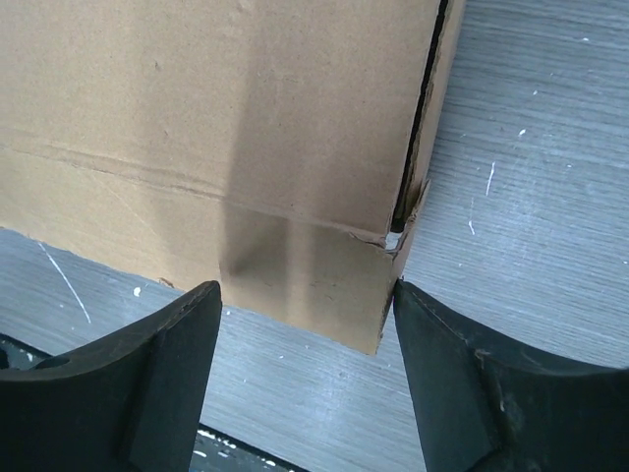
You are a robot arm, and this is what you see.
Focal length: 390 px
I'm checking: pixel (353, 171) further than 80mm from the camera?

Yes

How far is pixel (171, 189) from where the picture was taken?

13.3cm

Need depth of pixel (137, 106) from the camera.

12.9cm

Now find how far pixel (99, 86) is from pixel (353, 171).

9.4cm

